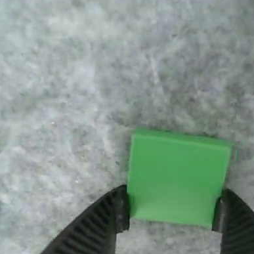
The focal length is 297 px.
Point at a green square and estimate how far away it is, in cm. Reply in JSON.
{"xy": [179, 173], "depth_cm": 11.1}
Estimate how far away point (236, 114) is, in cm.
11.3
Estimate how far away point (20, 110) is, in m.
0.11
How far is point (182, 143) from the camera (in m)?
0.11
